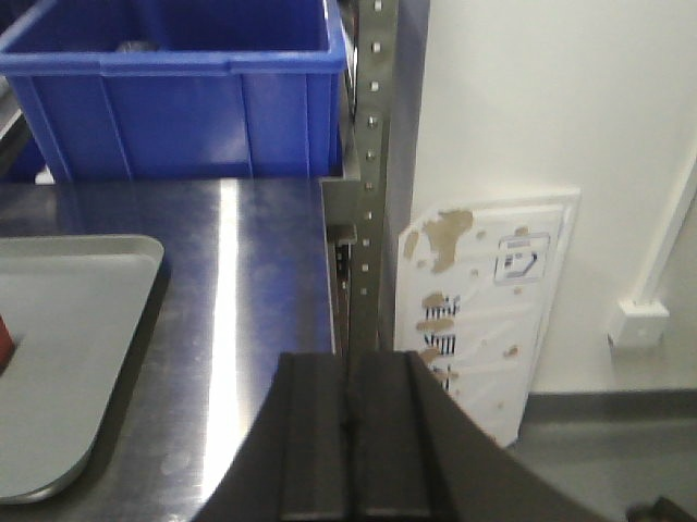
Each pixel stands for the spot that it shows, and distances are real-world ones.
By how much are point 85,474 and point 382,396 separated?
0.28 metres

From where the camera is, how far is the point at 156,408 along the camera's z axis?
1.118 ft

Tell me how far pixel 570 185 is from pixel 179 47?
0.69 metres

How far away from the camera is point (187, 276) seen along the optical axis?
17.72 inches

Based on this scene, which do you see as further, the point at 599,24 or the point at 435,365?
the point at 435,365

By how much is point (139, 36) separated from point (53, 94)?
1.380ft

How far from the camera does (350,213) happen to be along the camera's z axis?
645mm

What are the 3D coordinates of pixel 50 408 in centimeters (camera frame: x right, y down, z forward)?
(-18.2, 10.0, 33.3)

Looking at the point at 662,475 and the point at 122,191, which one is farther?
the point at 662,475

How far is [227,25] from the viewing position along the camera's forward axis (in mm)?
900

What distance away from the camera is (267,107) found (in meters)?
0.56

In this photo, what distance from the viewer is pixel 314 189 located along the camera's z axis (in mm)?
580

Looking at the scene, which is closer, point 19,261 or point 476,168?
point 19,261

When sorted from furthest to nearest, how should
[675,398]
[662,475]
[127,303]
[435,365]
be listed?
[675,398] → [662,475] → [435,365] → [127,303]

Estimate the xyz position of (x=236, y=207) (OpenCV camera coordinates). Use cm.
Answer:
(-11.4, -3.8, 54.8)

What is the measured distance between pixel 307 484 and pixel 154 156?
1.848 ft

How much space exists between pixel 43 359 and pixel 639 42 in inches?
31.46

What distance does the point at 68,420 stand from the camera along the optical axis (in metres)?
0.33

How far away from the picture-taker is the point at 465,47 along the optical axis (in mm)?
745

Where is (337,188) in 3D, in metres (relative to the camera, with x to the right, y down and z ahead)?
(-0.014, -0.064, 0.616)

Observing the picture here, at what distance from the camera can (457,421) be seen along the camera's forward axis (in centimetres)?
8.8

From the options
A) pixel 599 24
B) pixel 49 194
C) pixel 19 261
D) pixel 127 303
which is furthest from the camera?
pixel 599 24

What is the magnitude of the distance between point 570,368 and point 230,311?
3.027 feet
